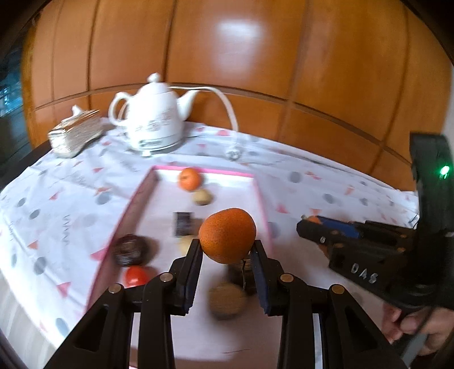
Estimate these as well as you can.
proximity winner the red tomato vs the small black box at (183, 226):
the red tomato
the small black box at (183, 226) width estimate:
2 centimeters
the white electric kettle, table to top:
16 centimeters
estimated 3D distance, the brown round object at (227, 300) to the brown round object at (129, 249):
12 centimeters
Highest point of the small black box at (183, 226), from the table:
4 centimeters
